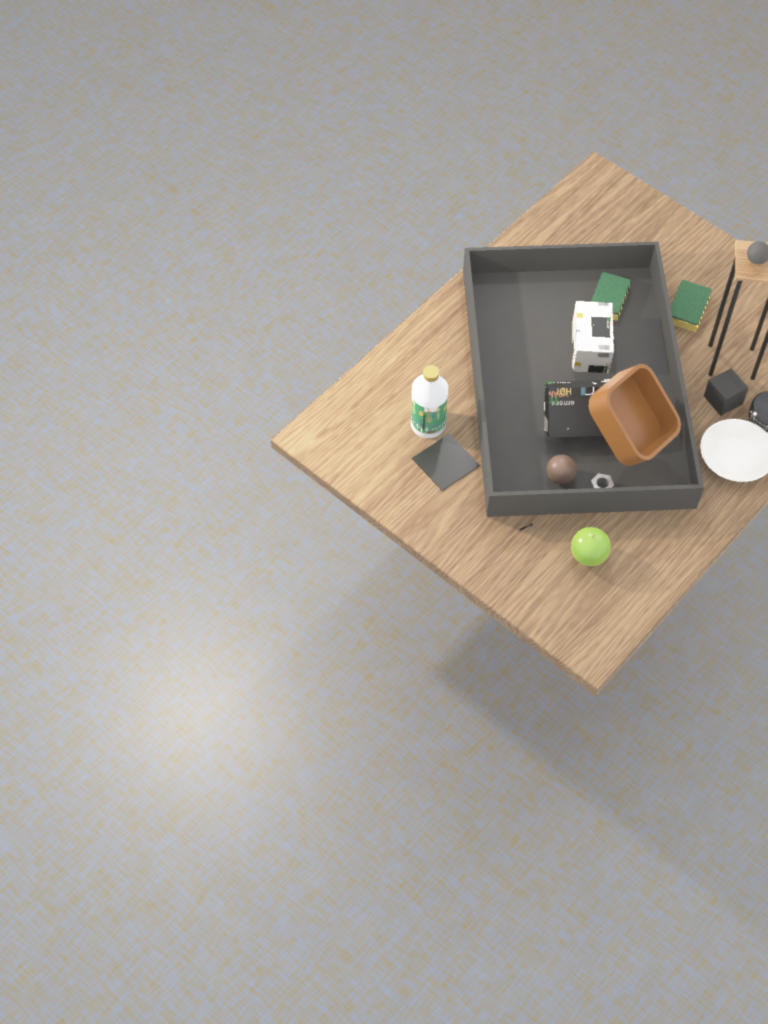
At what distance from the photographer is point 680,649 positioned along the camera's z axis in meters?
3.477

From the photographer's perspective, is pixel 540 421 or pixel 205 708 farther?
pixel 205 708

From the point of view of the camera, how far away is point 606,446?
2.983 m

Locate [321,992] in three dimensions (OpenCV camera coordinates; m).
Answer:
(-0.125, 0.963, 3.076)

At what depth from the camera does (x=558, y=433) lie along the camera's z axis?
294.2cm

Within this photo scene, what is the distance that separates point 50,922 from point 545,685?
1.173 metres

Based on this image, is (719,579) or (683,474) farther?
(719,579)

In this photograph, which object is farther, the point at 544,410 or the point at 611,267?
the point at 611,267

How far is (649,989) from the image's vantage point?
308.3 centimetres

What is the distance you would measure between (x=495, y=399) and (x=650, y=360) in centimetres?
33.1

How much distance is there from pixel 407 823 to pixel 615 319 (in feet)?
3.752

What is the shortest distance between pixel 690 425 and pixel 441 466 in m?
0.480

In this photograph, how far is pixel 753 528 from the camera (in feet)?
11.955

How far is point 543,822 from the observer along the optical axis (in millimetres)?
3263

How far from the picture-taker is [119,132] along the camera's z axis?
4.303 meters

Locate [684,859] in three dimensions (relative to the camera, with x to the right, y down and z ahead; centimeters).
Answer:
(63.1, 73.0, 322.3)

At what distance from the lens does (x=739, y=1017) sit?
10.025 ft
